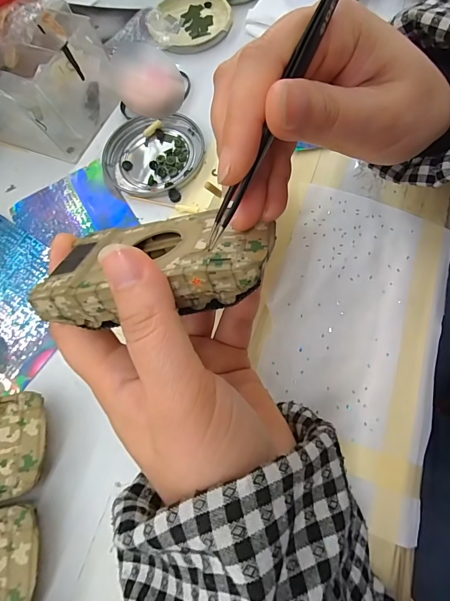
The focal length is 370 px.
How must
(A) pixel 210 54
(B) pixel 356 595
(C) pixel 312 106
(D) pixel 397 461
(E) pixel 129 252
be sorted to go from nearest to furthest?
(C) pixel 312 106, (E) pixel 129 252, (B) pixel 356 595, (D) pixel 397 461, (A) pixel 210 54

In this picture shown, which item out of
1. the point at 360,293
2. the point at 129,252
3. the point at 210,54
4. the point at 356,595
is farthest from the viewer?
the point at 210,54

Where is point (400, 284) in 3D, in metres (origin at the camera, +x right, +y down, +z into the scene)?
(0.117, -0.013, 0.231)

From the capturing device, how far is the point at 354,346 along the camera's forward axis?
230mm

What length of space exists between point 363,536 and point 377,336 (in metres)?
0.098

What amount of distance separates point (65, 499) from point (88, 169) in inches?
8.61

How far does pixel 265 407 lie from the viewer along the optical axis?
18.7cm

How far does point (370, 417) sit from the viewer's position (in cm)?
21.9

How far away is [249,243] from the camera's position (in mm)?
144

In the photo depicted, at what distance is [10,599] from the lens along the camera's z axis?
0.219 m

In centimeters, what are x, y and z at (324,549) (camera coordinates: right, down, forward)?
(3.6, 7.9, 14.0)

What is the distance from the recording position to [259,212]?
14.8cm

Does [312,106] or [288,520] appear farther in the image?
[288,520]

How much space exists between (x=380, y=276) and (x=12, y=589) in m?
0.248

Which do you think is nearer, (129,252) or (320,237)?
(129,252)

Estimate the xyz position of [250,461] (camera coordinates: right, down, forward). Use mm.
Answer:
(11, 51, 140)

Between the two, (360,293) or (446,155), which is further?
(360,293)

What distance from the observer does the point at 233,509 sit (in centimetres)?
13.1

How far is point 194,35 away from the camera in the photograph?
0.317 m

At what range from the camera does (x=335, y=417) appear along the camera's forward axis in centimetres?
22.4

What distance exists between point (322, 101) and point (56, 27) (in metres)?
0.298

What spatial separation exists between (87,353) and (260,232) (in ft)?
0.300

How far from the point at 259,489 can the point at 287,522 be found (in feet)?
0.049
